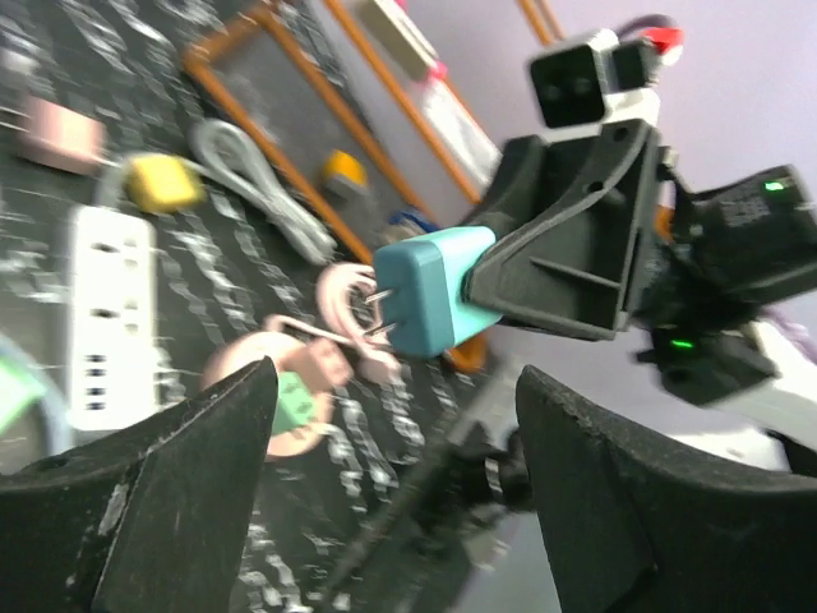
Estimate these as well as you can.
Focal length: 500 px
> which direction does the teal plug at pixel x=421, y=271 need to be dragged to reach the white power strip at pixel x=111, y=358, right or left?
Left
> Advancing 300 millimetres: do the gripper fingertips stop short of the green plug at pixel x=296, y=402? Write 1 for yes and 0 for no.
0
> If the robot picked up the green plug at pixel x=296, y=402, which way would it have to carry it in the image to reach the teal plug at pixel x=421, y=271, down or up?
Up
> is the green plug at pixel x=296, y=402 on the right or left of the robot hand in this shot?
Left
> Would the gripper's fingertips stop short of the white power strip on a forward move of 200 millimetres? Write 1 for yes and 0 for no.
0
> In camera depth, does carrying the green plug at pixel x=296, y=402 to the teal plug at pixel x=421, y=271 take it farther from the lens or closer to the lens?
Closer
